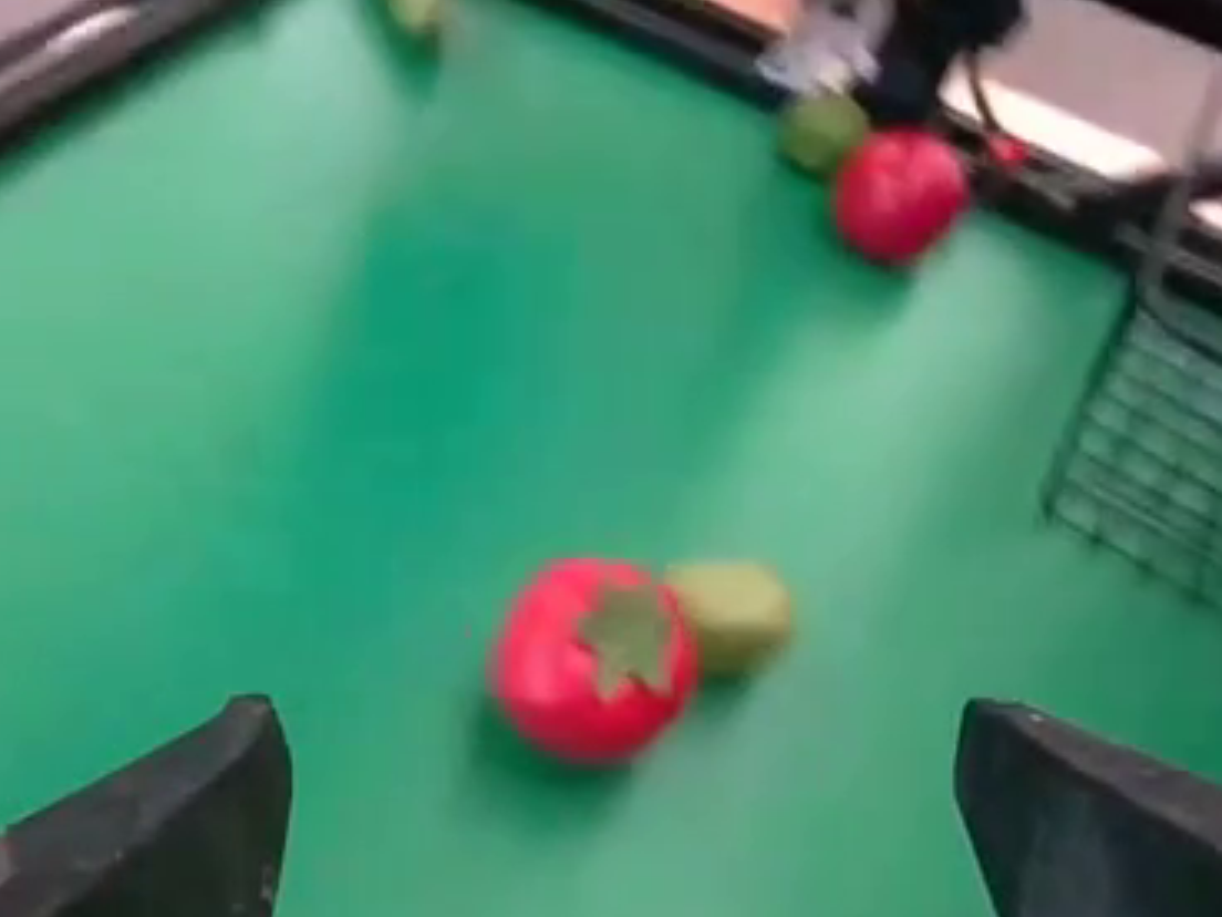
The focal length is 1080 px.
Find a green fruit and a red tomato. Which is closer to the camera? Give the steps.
Green fruit: pixel (825, 127), depth ≈ 66.1 cm
Red tomato: pixel (596, 666), depth ≈ 33.8 cm
Compare the depths: 33.8 < 66.1
Closer to the camera: red tomato
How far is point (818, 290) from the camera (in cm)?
60.4
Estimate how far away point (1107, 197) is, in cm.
68.3
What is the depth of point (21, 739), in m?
0.350
